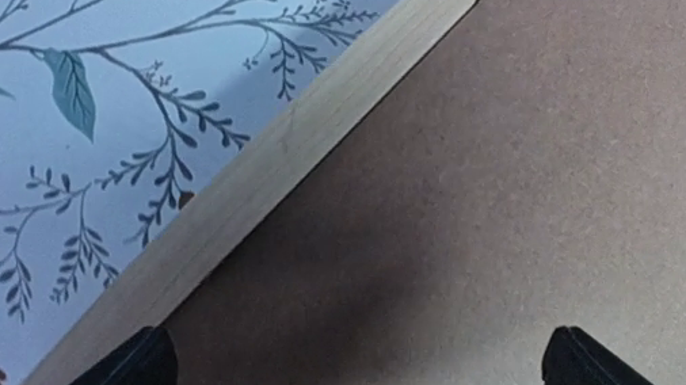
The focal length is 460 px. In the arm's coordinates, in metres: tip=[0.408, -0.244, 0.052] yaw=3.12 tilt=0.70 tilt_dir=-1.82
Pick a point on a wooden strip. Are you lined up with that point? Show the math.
Wooden strip: pixel (298, 138)
Where the gripper would land if lowered vertically: (334, 320)
Gap right in the picture ~ -0.011 m
Gap up in the picture ~ 0.060 m
Picture right, in the arm's axes = (cos(yaw), sin(yaw)) = (cos(3.12), sin(3.12)) = (-1.000, 0.022)
Picture up, in the arm's axes = (-sin(yaw), cos(yaw)) = (-0.022, -1.000)
Move = gap right * picture right + gap up * picture up = -0.011 * (-1.000, 0.022) + 0.060 * (-0.022, -1.000) = (0.010, -0.060) m
New position = tip + move = (0.408, -0.244) + (0.010, -0.060) = (0.418, -0.304) m
Distance to move = sqrt(0.010**2 + (-0.060)**2) = 0.061 m
Lined up (within 0.02 m)? 0.061 >= 0.02, so no
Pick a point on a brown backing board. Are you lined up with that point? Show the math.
Brown backing board: pixel (582, 159)
Where the gripper would land if lowered vertically: (334, 320)
Gap right in the picture ~ 0.096 m
Gap up in the picture ~ 0.054 m
Picture right, in the arm's axes = (cos(yaw), sin(yaw)) = (cos(3.12), sin(3.12)) = (-1.000, 0.022)
Picture up, in the arm's axes = (-sin(yaw), cos(yaw)) = (-0.022, -1.000)
Move = gap right * picture right + gap up * picture up = 0.096 * (-1.000, 0.022) + 0.054 * (-0.022, -1.000) = (-0.097, -0.052) m
New position = tip + move = (0.408, -0.244) + (-0.097, -0.052) = (0.311, -0.296) m
Distance to move = sqrt((-0.097)**2 + (-0.052)**2) = 0.110 m
Lined up (within 0.02 m)? 0.110 >= 0.02, so no
